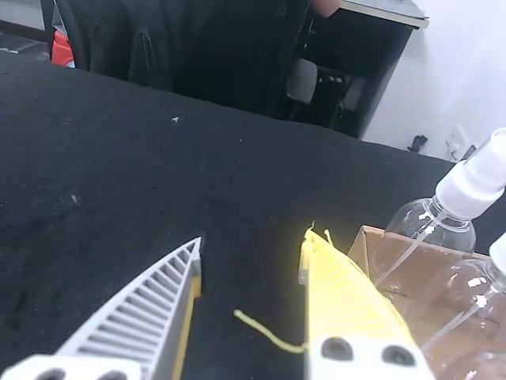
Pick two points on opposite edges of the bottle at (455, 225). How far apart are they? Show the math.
True span ≈ 3.1 cm
Edge pixels: (432, 197), (474, 247)
Span in pixels = √((474 - 432)² + (247 - 197)²) = 65 px
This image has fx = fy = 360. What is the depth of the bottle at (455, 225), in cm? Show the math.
Distance from the camera = focal length × true span / span in pixels = 360 × 3.1 / 65 = 17.2 cm
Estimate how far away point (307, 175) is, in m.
0.453
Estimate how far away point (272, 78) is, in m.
0.737
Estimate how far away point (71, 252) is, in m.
0.301
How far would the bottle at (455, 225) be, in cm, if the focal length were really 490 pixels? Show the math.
Distance from the camera = focal length × true span / span in pixels = 490 × 3.1 / 65 = 23.4 cm
